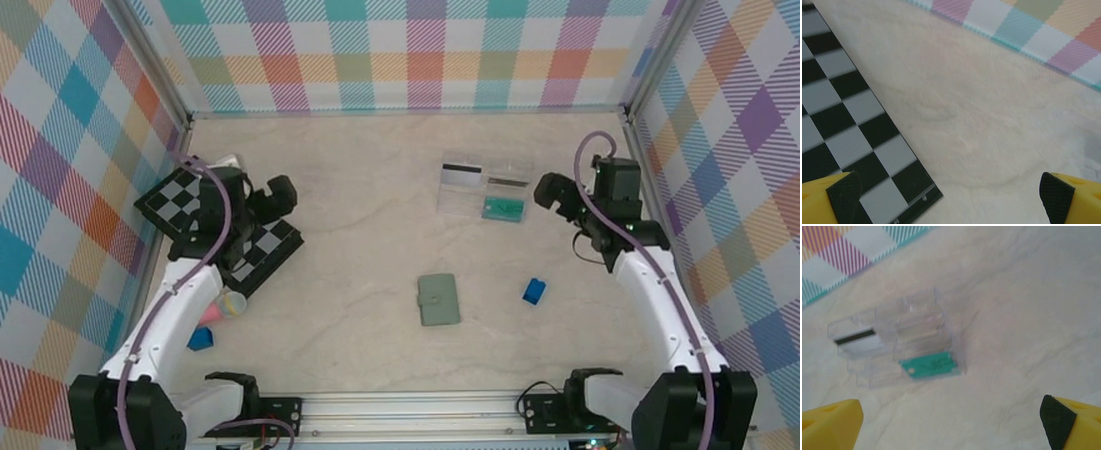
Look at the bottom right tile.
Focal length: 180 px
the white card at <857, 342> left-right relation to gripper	Left
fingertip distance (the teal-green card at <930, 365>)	19.0 cm
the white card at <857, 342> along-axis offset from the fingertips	19.1 cm
